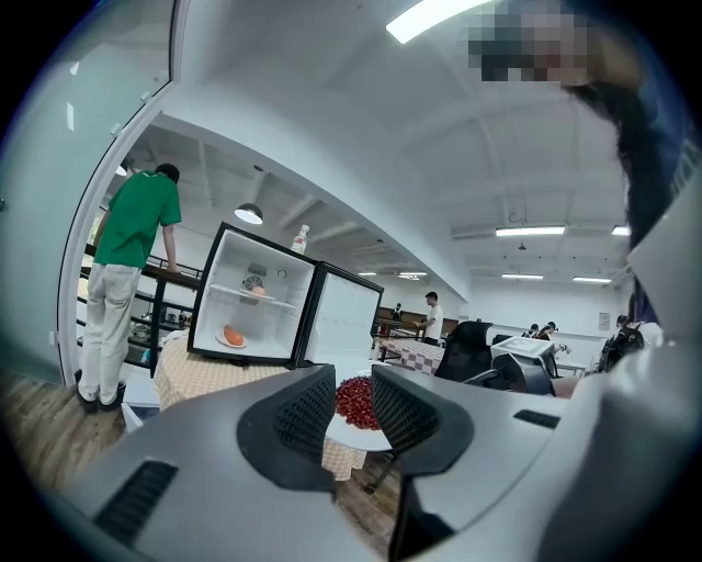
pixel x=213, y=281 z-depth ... 53 centimeters
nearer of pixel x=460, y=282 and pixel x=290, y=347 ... Pixel x=290, y=347
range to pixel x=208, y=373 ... 40 centimeters
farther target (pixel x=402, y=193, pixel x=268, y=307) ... Pixel x=402, y=193
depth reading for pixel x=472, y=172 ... 219 centimeters
